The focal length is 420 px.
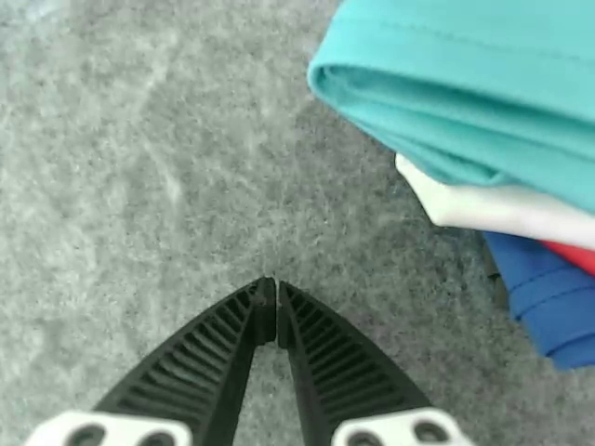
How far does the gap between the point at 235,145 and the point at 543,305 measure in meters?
0.098

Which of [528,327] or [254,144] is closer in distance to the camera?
[528,327]

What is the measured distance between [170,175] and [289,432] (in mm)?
88

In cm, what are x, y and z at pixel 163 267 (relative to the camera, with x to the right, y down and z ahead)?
(-4.6, 1.4, 13.3)

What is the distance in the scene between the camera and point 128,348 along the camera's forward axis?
0.430 ft

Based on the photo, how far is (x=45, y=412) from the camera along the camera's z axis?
0.427 ft

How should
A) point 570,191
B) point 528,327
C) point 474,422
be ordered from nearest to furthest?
point 570,191, point 528,327, point 474,422

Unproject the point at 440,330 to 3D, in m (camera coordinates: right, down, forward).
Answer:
(0.041, 0.033, 0.129)

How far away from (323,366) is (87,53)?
0.414ft

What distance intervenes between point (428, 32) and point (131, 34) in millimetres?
107

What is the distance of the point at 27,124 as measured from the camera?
138 mm

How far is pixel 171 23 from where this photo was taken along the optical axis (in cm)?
14.0

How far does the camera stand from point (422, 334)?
0.129 m

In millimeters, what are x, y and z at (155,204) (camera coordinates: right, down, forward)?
(-49, -6, 135)

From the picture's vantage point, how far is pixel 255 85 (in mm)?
137

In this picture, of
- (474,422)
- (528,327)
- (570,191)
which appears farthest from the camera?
(474,422)

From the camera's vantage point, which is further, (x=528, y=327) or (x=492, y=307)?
(x=492, y=307)

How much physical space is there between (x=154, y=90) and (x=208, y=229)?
0.050 m

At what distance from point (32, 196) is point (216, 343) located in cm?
8.6

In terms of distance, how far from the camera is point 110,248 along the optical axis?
5.27 inches

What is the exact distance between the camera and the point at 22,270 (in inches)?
5.28

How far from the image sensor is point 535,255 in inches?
3.95

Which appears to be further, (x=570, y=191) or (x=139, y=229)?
(x=139, y=229)
